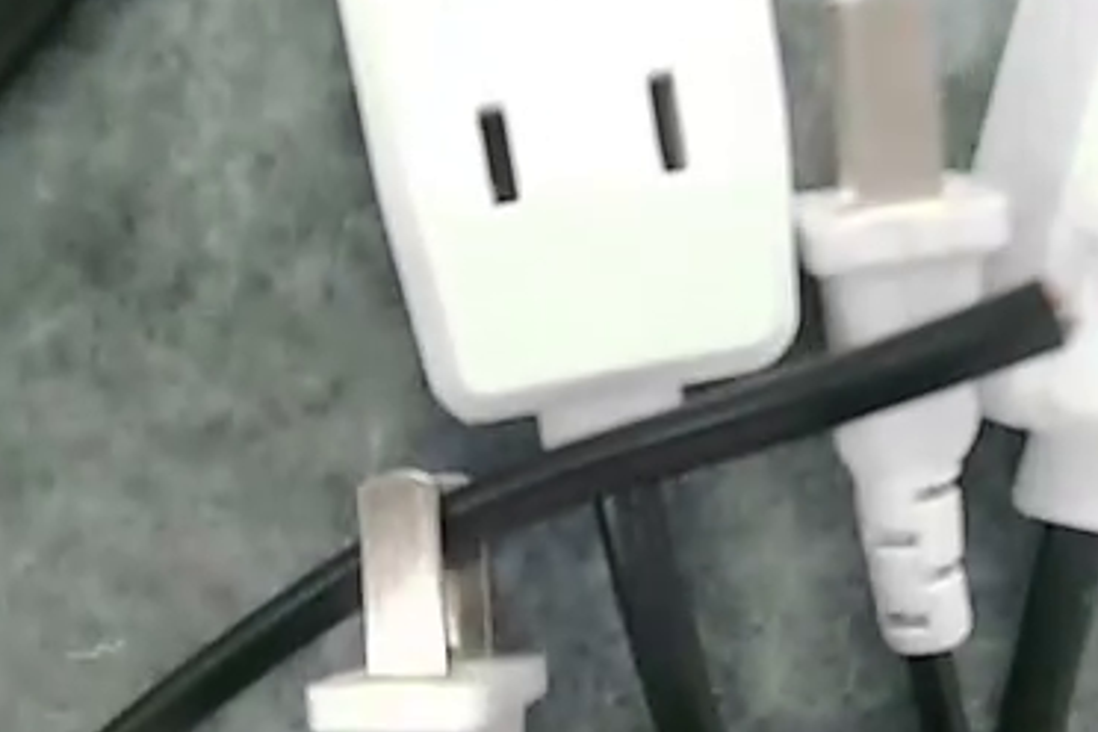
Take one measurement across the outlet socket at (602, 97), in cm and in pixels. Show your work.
Actual span ≈ 3.0 cm
Edges: (364, 135), (781, 69)
Apparent span = √((781 - 364)² + (135 - 69)²) = 422 px
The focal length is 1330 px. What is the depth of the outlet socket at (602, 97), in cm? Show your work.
Distance = focal length × actual span / apparent span = 1330 × 3.0 / 422 = 9.5 cm
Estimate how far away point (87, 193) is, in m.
0.111
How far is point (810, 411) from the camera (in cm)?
10.2
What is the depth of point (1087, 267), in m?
0.099
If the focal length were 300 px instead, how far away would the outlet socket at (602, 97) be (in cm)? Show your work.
Distance = focal length × actual span / apparent span = 300 × 3.0 / 422 = 2.1 cm
